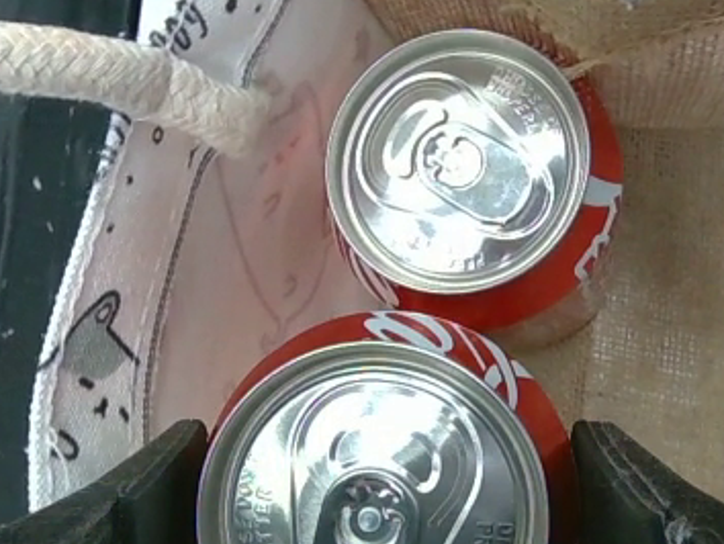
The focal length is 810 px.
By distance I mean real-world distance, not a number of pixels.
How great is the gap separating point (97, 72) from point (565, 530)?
0.10 metres

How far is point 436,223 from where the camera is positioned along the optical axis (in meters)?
0.16

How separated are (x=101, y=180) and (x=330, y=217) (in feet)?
0.17

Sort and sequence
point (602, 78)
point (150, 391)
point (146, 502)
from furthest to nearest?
point (602, 78) → point (150, 391) → point (146, 502)

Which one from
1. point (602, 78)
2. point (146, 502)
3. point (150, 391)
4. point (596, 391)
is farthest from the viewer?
point (596, 391)

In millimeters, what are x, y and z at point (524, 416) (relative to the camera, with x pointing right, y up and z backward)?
(26, -23, -125)

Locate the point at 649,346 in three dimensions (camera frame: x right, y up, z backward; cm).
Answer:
(9.3, -2.4, -25.4)

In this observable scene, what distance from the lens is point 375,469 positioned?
0.12 metres

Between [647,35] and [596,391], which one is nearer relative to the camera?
[647,35]

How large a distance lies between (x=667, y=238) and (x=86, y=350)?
18.9 centimetres

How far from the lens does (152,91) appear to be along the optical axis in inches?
5.14

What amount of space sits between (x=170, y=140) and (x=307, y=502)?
0.213 ft

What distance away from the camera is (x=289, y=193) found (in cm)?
17.5

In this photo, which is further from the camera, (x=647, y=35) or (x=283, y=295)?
(x=283, y=295)

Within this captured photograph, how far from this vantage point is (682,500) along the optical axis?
97mm

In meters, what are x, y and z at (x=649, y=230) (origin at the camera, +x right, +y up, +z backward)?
(0.094, 0.014, -0.258)

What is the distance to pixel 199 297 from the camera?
6.13 inches

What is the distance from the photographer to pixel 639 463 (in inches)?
4.42

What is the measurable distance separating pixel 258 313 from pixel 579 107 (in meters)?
0.08

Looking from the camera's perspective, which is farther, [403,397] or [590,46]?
[590,46]

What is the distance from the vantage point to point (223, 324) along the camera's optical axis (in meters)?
0.16

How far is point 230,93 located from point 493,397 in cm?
7.0

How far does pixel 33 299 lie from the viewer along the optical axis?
0.33 m
